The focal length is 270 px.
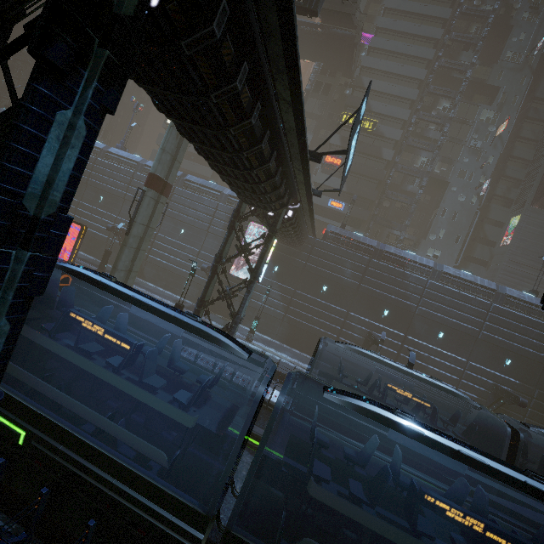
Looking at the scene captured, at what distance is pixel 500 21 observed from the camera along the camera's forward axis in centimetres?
3916

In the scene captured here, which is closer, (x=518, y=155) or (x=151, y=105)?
(x=518, y=155)

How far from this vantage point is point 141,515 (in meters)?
5.64

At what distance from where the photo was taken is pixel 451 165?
39219 millimetres

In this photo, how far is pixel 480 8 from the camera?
37.9 metres

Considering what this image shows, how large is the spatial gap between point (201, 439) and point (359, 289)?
76.4ft

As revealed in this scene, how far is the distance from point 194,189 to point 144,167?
745 centimetres

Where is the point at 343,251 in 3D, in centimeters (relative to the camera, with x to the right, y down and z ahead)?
(761, -221, 2881)

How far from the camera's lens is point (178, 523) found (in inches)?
216

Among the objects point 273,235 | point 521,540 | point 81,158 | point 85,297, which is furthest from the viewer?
point 85,297

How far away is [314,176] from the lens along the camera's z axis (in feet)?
140

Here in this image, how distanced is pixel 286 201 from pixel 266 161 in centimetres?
508

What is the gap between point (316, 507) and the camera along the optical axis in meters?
7.48

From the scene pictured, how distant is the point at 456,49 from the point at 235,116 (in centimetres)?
5164

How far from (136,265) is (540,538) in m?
22.8

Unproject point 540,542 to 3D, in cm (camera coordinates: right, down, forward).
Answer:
(599, 605, 607)

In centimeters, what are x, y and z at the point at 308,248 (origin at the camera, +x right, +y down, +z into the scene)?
(401, -253, 2948)

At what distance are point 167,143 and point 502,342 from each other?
33.8 m

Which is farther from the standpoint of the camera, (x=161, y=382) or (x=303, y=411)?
(x=303, y=411)

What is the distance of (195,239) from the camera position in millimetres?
32125

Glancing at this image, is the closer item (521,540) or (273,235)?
(521,540)

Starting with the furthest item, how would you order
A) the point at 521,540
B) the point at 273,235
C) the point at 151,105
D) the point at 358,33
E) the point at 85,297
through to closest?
the point at 151,105
the point at 358,33
the point at 85,297
the point at 273,235
the point at 521,540

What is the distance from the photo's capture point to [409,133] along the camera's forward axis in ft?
125
